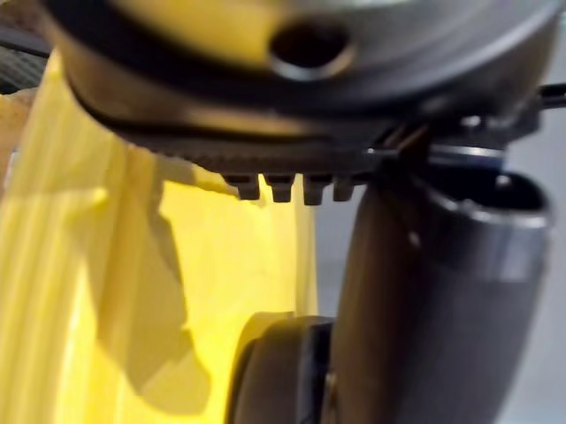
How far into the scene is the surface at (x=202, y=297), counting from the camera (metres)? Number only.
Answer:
0.152
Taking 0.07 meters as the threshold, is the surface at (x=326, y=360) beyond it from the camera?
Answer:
Yes
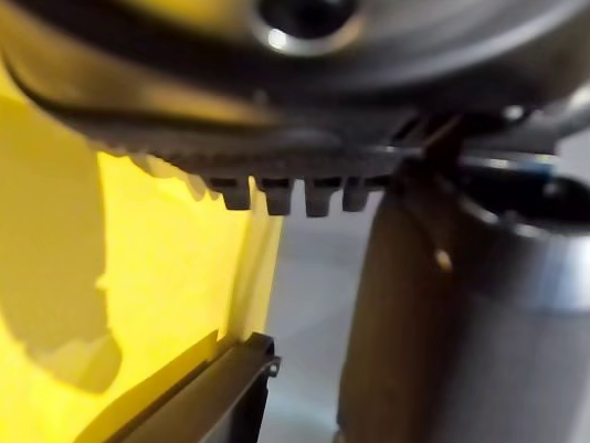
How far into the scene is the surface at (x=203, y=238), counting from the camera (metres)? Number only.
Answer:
0.219
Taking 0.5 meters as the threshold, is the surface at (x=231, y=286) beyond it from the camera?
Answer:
No
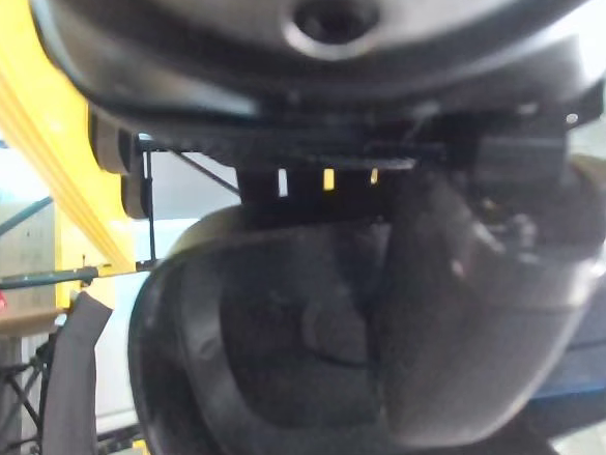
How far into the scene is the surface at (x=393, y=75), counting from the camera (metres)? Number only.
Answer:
0.045
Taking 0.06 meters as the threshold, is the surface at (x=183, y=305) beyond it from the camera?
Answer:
Yes
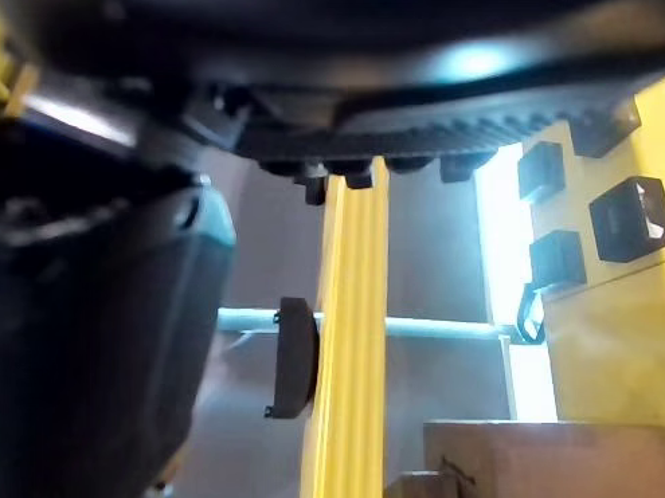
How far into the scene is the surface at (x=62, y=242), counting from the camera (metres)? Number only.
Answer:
0.046
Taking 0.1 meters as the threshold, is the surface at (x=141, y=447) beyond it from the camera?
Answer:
No
